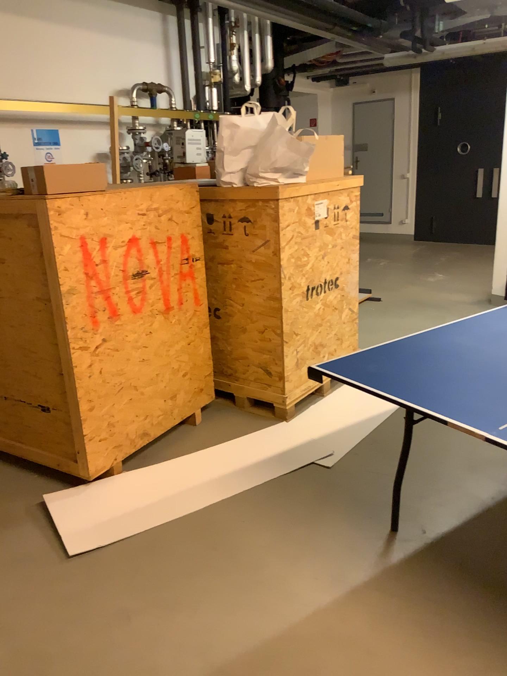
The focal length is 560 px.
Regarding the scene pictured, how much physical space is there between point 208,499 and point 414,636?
43.4 inches

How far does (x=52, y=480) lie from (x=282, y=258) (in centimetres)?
171

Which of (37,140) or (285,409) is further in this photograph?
(37,140)

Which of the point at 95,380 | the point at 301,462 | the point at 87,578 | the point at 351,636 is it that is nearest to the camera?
the point at 351,636

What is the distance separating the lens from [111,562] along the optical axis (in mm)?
2240

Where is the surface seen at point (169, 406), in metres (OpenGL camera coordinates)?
(-0.46, -0.42, -3.12)

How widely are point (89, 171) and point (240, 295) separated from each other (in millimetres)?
1179

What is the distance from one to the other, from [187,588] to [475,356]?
139 cm

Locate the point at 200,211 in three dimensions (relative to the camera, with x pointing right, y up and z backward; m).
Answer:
(-0.31, 0.70, -3.31)

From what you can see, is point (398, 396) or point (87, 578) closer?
point (398, 396)

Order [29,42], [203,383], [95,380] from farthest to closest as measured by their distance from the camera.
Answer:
[29,42], [203,383], [95,380]

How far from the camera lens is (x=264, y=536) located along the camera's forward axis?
7.74ft

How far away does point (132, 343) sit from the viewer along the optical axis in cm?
281

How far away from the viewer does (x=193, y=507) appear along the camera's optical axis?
2574 millimetres

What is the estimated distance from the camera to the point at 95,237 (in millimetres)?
2533

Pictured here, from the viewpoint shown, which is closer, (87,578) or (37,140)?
(87,578)

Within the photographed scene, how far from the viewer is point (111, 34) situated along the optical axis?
4664mm

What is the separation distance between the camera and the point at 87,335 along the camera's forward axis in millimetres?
2555

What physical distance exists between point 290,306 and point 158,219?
3.03ft

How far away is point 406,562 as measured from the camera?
2.16 meters

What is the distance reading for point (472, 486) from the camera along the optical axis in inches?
103

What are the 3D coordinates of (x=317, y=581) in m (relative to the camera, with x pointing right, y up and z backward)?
(0.24, -0.93, -2.09)

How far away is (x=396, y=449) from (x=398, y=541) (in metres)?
0.79
